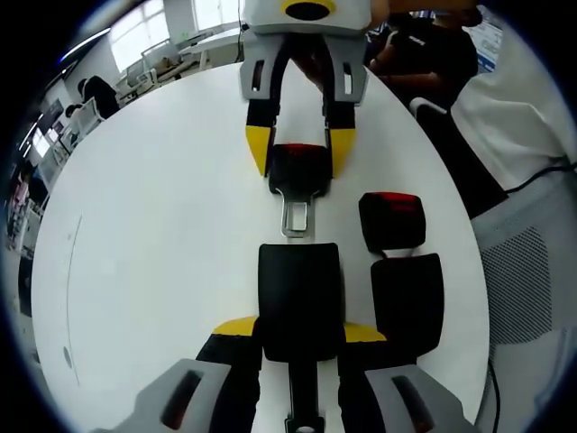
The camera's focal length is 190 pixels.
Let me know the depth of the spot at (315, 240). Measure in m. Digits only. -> 0.146
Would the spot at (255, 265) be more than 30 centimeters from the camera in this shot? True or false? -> False
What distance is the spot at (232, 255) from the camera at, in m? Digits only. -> 0.140
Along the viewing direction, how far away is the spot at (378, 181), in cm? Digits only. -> 17.0
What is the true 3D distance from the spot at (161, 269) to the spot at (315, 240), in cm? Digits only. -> 13.4
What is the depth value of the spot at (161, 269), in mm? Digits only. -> 133
